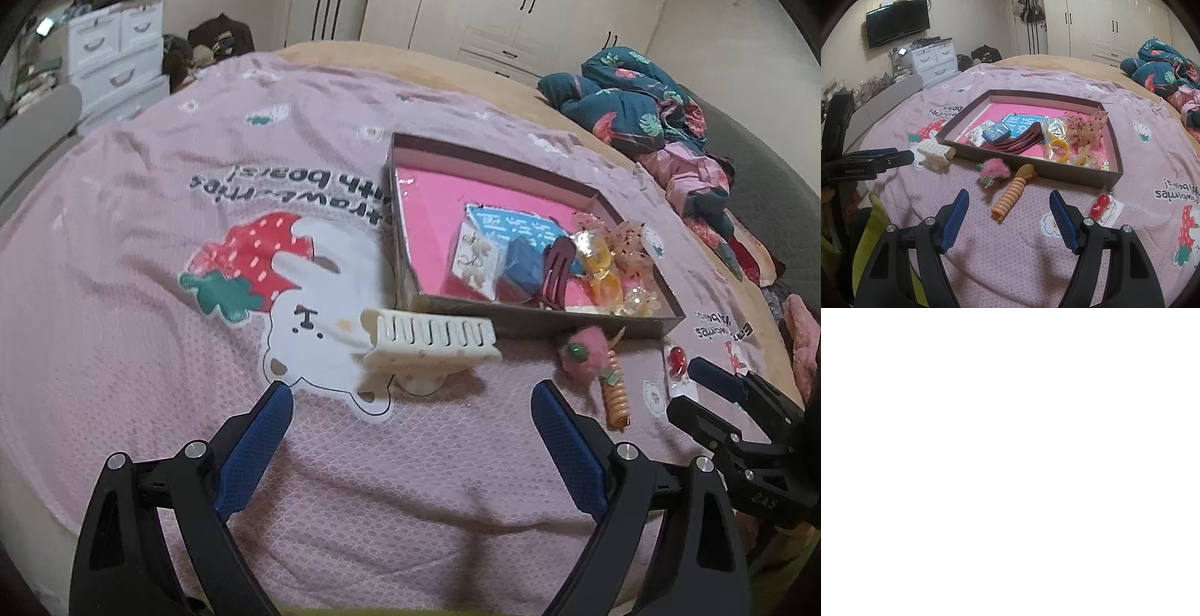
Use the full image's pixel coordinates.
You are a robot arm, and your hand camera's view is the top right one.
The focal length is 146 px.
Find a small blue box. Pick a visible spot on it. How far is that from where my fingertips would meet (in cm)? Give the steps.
Where the fingertips would meet: at (1010, 195), depth ≈ 12.9 cm
Small blue box: at (996, 133), depth ≈ 24.2 cm
Forward = object depth − fingertip depth = 24.2 − 12.9 = 11.3 cm
Right of the fingertips ≈ -2.3 cm
Down from the fingertips ≈ -7.4 cm
Total distance = √(forward² + right² + down²) = √(11.3² + (-2.3)² + (-7.4)²) = 13.7 cm
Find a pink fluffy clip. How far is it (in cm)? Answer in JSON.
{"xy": [994, 171], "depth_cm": 17.9}
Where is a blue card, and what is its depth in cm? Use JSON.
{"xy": [1022, 123], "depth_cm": 29.8}
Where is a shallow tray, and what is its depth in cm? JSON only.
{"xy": [1100, 174], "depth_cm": 15.7}
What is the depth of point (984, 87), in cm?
48.4
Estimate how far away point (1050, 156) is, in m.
0.22
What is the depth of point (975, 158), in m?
0.22
